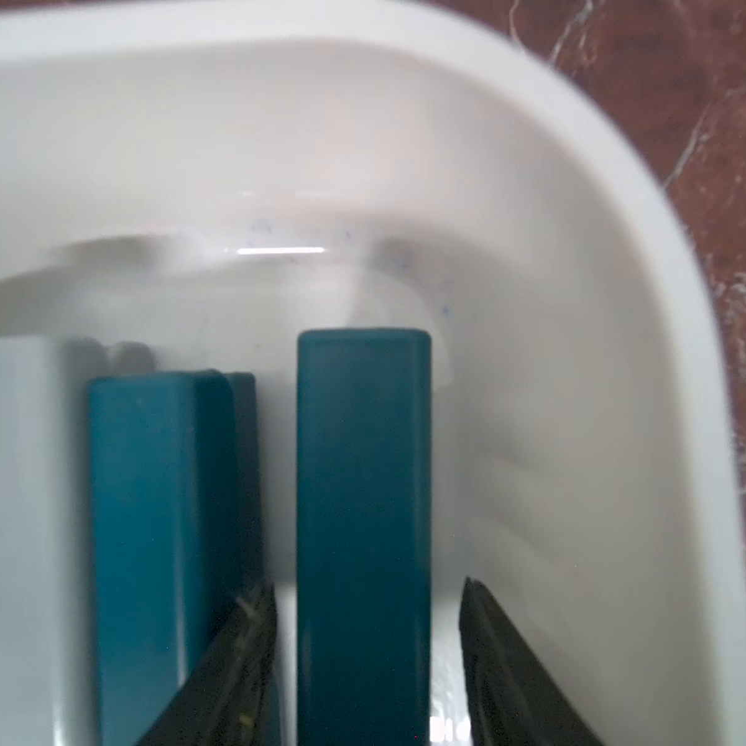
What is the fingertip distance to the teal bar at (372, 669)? Looks like 0.014 metres.
